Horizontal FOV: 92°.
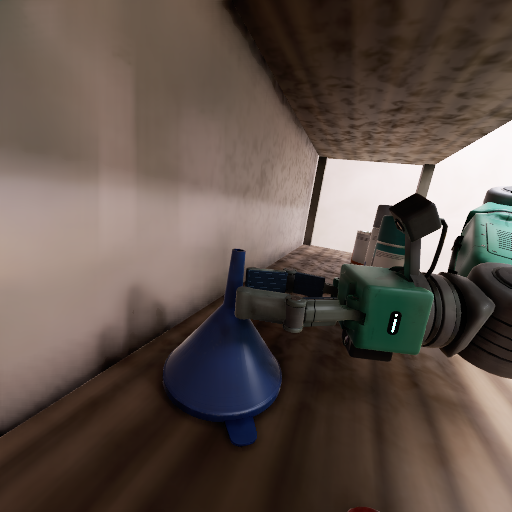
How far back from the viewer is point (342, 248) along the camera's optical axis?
254.5 cm

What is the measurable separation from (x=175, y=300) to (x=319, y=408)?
21.4 centimetres

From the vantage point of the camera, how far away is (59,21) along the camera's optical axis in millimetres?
154

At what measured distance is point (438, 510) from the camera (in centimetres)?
15.1

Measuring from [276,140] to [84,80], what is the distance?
1.480 feet

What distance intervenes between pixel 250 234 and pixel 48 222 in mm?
389

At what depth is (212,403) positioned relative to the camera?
19.0 centimetres

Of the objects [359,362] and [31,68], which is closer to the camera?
[31,68]

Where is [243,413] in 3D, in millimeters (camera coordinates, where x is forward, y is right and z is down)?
(191, -10, 124)

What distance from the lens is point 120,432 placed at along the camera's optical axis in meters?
0.171

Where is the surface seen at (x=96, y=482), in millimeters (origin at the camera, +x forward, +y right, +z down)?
(141, -92, 131)

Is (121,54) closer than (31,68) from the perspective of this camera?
No

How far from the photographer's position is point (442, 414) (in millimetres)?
228

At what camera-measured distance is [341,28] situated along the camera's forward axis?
0.303 metres

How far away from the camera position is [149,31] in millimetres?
213

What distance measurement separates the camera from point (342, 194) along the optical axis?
246.2cm

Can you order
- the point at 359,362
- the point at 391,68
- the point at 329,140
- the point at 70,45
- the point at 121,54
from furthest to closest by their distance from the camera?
the point at 329,140, the point at 391,68, the point at 359,362, the point at 121,54, the point at 70,45

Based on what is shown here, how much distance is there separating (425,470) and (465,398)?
126 millimetres

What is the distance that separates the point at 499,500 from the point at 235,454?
0.177 m

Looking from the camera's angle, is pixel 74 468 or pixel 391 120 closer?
pixel 74 468

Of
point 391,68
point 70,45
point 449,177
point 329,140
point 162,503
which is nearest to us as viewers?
point 162,503

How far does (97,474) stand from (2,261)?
0.466 feet

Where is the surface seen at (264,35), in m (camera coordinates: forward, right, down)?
(0.335, 0.012, -0.303)
